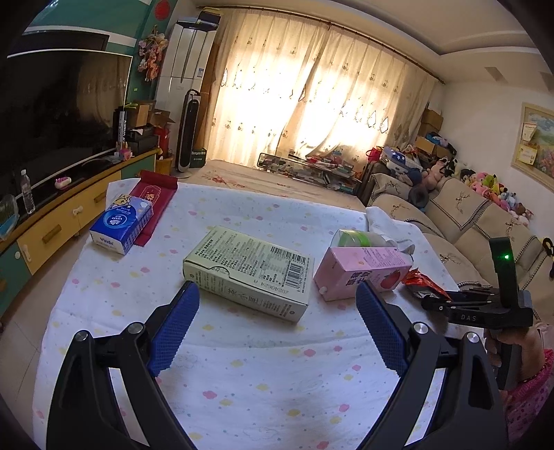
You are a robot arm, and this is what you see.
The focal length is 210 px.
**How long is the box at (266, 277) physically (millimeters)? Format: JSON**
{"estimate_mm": 114}

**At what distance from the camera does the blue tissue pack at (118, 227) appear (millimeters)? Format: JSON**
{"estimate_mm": 188}

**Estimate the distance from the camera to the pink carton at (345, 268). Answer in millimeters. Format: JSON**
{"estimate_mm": 199}

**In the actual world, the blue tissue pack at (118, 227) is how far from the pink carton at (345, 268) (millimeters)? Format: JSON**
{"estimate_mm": 245}

